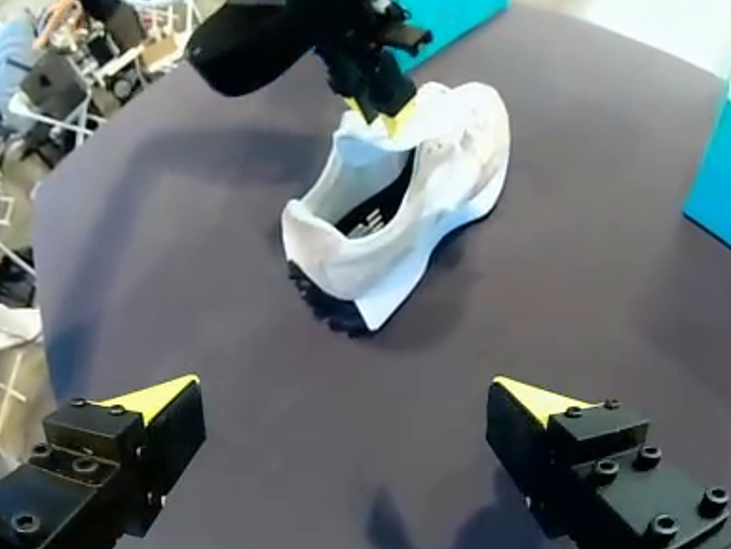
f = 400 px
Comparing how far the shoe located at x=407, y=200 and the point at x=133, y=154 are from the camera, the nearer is the shoe located at x=407, y=200.
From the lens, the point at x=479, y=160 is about 13.1 inches away.
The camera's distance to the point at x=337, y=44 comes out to 7.8 inches.
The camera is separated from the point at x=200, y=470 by 12.0 inches.
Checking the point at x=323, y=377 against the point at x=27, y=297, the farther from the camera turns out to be the point at x=27, y=297.
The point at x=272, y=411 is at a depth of 12.6 inches.
